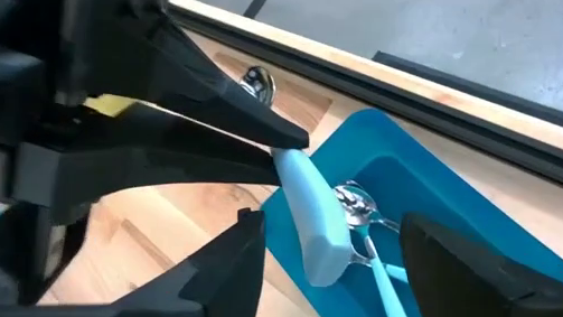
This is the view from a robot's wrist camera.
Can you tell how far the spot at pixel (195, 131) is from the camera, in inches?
5.6 inches
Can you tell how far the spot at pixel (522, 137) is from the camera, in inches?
9.9 inches
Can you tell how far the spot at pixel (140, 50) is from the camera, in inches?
4.3 inches
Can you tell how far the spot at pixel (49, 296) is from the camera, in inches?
17.0 inches
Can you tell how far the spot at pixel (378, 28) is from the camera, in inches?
52.3 inches
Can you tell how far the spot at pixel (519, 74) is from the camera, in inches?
41.5 inches
